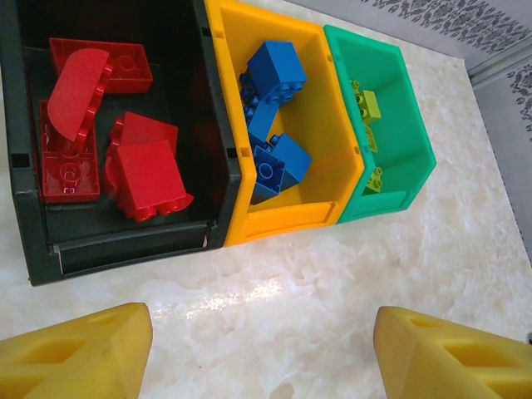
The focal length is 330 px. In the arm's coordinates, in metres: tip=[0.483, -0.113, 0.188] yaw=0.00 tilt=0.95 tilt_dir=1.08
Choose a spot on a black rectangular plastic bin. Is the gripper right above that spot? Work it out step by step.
Black rectangular plastic bin: pixel (56, 253)
Going straight down, the gripper lands at: (129, 319)
Offset right in the image ≈ -0.053 m
Offset up in the image ≈ 0.033 m
Image right, in the arm's axes = (cos(yaw), sin(yaw)) = (cos(0.00), sin(0.00)) = (1.000, 0.000)
Image up, in the arm's axes = (-sin(yaw), cos(yaw)) = (0.000, 1.000)
Move = offset right × image right + offset up × image up = -0.053 × (1.000, 0.000) + 0.033 × (0.000, 1.000) = (-0.053, 0.033) m
New position = tip + move = (0.483, -0.113) + (-0.053, 0.033) = (0.430, -0.080) m
Length of the move = √((-0.053)² + 0.033²) = 0.062 m
Lined up (within 0.02 m)? 0.062 ≥ 0.02, so no
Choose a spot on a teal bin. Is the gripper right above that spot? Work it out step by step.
Teal bin: pixel (403, 157)
Going straight down, the gripper lands at: (129, 319)
Offset right in the image ≈ 0.258 m
Offset up in the image ≈ 0.173 m
Image right, in the arm's axes = (cos(yaw), sin(yaw)) = (cos(0.00), sin(0.00)) = (1.000, 0.000)
Image up, in the arm's axes = (-sin(yaw), cos(yaw)) = (0.000, 1.000)
Move = offset right × image right + offset up × image up = 0.258 × (1.000, 0.000) + 0.173 × (0.000, 1.000) = (0.258, 0.173) m
New position = tip + move = (0.483, -0.113) + (0.258, 0.173) = (0.741, 0.060) m
Length of the move = √(0.258² + 0.173²) = 0.311 m
Lined up (within 0.02 m)? 0.311 ≥ 0.02, so no
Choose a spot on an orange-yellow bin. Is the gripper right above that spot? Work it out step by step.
Orange-yellow bin: pixel (314, 118)
Going straight down, the gripper lands at: (129, 319)
Offset right in the image ≈ 0.129 m
Offset up in the image ≈ 0.178 m
Image right, in the arm's axes = (cos(yaw), sin(yaw)) = (cos(0.00), sin(0.00)) = (1.000, 0.000)
Image up, in the arm's axes = (-sin(yaw), cos(yaw)) = (0.000, 1.000)
Move = offset right × image right + offset up × image up = 0.129 × (1.000, 0.000) + 0.178 × (0.000, 1.000) = (0.129, 0.178) m
New position = tip + move = (0.483, -0.113) + (0.129, 0.178) = (0.612, 0.065) m
Length of the move = √(0.129² + 0.178²) = 0.220 m
Lined up (within 0.02 m)? 0.220 ≥ 0.02, so no
